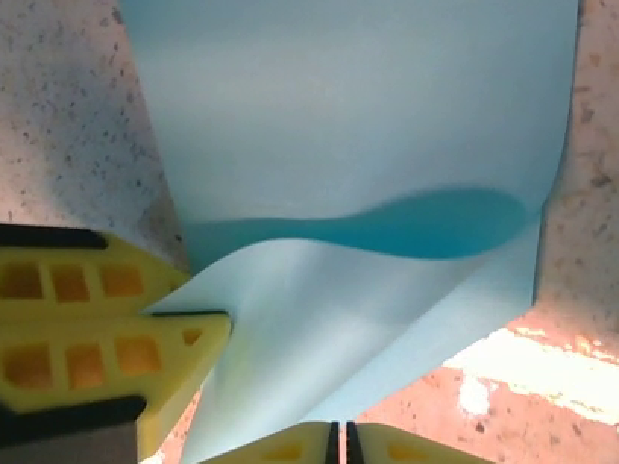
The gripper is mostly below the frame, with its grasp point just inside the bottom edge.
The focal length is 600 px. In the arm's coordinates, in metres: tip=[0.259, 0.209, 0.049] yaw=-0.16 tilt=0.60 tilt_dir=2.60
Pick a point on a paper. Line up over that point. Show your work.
Paper: pixel (351, 28)
Where the gripper would land: (447, 350)
Offset right in the picture ≈ -0.024 m
Offset up in the picture ≈ 0.067 m
Picture right, in the arm's axes = (cos(yaw), sin(yaw)) = (cos(-0.16), sin(-0.16)) = (0.987, -0.159)
Picture up, in the arm's axes = (-sin(yaw), cos(yaw)) = (0.159, 0.987)
Move = offset right × picture right + offset up × picture up = -0.024 × (0.987, -0.159) + 0.067 × (0.159, 0.987) = (-0.013, 0.070) m
Goal = tip + move = (0.259, 0.209) + (-0.013, 0.070) = (0.246, 0.279) m
Distance to move = √((-0.013)² + 0.070²) = 0.071 m
Lined up already (within 0.02 m)? 0.071 ≥ 0.02, so no
